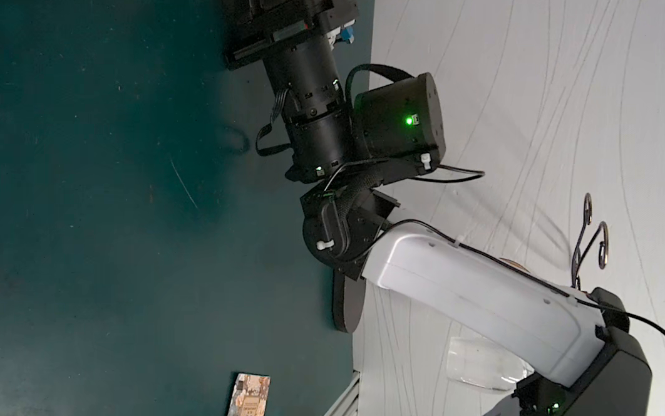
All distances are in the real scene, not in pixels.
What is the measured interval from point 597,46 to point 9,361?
827mm

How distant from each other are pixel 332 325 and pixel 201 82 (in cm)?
43.2

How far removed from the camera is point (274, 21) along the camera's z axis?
308 mm

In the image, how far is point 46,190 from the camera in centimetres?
20.9

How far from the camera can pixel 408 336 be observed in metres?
0.799

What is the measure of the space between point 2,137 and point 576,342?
38.7cm

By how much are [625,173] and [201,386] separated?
684 millimetres

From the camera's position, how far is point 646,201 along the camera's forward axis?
68.9 centimetres

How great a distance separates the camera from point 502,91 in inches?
29.68

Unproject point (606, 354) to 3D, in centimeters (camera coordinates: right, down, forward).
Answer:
(19.3, 9.9, 32.0)

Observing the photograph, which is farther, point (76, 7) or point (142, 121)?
point (142, 121)

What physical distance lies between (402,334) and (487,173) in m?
0.310

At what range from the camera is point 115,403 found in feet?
0.852

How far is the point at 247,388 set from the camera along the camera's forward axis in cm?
41.4

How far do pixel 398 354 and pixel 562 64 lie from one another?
1.761 feet

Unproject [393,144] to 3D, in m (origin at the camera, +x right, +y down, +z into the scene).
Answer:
(0.044, -0.044, 0.326)

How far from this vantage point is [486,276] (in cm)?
34.0

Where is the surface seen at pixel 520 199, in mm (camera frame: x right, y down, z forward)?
(308, -11, 742)

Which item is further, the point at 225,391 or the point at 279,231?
the point at 279,231

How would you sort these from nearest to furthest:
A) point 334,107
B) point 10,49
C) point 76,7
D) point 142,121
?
point 10,49 < point 76,7 < point 142,121 < point 334,107

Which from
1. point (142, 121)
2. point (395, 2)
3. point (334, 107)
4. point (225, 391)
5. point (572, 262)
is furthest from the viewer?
point (395, 2)

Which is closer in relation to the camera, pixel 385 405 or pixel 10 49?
pixel 10 49

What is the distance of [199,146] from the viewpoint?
328 mm
